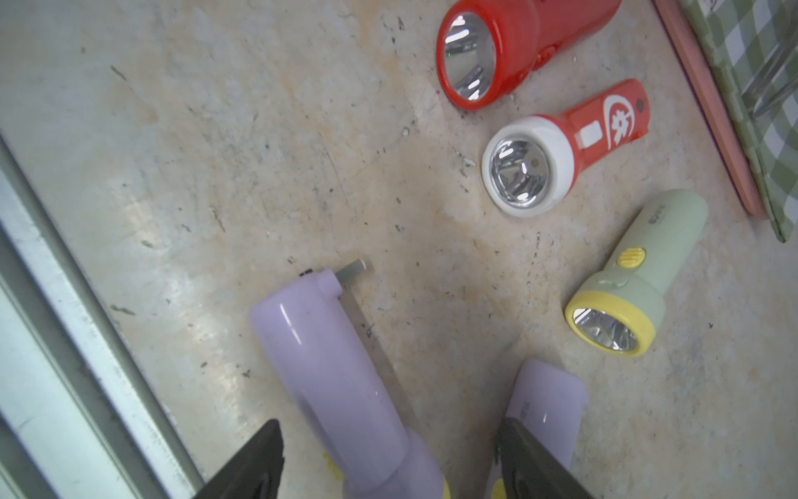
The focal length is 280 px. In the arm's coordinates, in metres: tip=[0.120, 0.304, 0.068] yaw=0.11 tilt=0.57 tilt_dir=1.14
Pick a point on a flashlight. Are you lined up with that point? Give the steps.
Flashlight: pixel (616, 307)
Going straight down, the gripper lands at: (376, 393)
Offset right in the image ≈ 0.141 m
Offset up in the image ≈ 0.031 m
Image right, in the arm's axes = (cos(yaw), sin(yaw)) = (cos(0.11), sin(0.11)) = (0.994, 0.110)
Image up, in the arm's axes = (-sin(yaw), cos(yaw)) = (-0.110, 0.994)
Move = offset right × image right + offset up × image up = 0.141 × (0.994, 0.110) + 0.031 × (-0.110, 0.994) = (0.137, 0.046) m
Target = tip + move = (0.120, 0.304) + (0.137, 0.046) = (0.257, 0.350) m
Distance to move = √(0.137² + 0.046²) = 0.145 m
Lined up (within 0.02 m)? 0.145 ≥ 0.02, so no
